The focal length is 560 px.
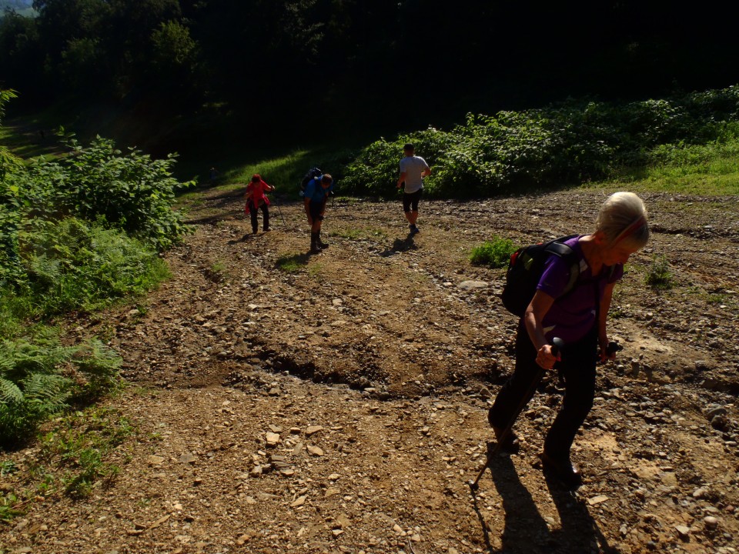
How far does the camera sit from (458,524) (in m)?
3.65

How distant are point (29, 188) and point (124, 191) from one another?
65.6 inches

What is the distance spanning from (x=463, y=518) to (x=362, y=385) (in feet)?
6.45

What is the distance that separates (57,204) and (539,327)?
10.2 meters

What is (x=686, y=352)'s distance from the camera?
5.25 metres

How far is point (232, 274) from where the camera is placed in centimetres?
946

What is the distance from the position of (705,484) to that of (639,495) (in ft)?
1.52

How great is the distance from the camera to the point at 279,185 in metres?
21.6

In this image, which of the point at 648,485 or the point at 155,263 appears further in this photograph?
the point at 155,263

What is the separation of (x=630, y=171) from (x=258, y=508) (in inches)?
522

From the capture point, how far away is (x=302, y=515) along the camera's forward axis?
3.84 meters

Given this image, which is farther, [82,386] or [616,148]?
[616,148]

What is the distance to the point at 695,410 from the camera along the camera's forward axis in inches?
178

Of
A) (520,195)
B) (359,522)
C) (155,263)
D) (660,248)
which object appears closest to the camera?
(359,522)

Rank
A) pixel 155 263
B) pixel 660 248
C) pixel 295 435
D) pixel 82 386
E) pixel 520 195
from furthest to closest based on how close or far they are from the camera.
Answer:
pixel 520 195
pixel 155 263
pixel 660 248
pixel 82 386
pixel 295 435

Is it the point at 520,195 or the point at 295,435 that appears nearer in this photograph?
the point at 295,435

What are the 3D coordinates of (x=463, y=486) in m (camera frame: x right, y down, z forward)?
(0.66, 1.48, 3.98)

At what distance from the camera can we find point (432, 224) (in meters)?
11.9

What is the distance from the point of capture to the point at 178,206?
19719 millimetres

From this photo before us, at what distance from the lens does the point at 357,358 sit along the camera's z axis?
5867mm

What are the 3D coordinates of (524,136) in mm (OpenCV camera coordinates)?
(4523, -4096, 16406)

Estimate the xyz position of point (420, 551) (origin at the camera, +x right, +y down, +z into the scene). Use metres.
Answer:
(0.32, 1.70, 3.48)

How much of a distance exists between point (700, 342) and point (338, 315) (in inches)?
155
